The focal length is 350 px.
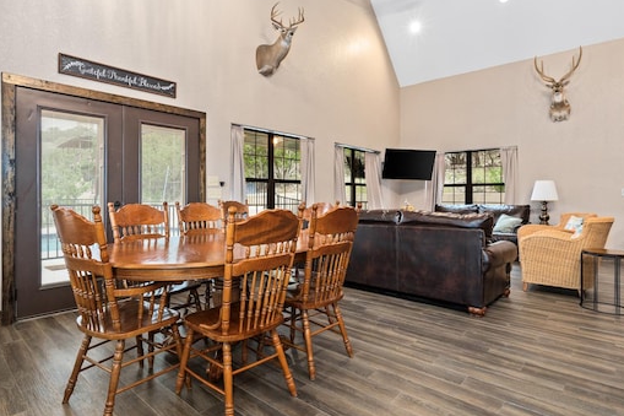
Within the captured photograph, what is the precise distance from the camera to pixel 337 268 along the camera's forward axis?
2.31 m

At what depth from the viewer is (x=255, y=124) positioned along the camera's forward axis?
5.14 metres

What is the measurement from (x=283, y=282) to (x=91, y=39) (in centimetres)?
337

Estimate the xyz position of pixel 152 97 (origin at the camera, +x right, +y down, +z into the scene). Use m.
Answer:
(-1.85, -1.27, 3.90)

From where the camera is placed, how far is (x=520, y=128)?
734cm

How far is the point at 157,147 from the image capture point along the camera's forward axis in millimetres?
4002

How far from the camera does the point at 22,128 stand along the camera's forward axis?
297cm

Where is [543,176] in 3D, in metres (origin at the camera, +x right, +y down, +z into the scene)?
(4.47, -0.62, 7.10)

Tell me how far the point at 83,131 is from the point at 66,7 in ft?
3.87

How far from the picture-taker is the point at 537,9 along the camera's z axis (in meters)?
6.59

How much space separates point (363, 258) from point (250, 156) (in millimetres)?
2449

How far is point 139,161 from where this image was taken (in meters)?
3.80

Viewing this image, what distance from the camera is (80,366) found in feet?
5.68

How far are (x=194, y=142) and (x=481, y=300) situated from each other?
3637 millimetres

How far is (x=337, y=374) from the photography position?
2.16m

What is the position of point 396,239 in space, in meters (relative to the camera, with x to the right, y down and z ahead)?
(0.90, 0.34, 3.81)

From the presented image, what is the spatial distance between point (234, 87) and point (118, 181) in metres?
2.09

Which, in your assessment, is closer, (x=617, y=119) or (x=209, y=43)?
(x=209, y=43)

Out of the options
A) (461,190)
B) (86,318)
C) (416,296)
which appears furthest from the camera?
(461,190)

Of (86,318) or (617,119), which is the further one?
(617,119)

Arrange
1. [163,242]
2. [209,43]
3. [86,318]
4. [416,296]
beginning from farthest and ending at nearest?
1. [209,43]
2. [416,296]
3. [163,242]
4. [86,318]

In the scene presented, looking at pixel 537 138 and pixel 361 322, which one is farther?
pixel 537 138

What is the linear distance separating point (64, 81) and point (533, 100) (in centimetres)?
790
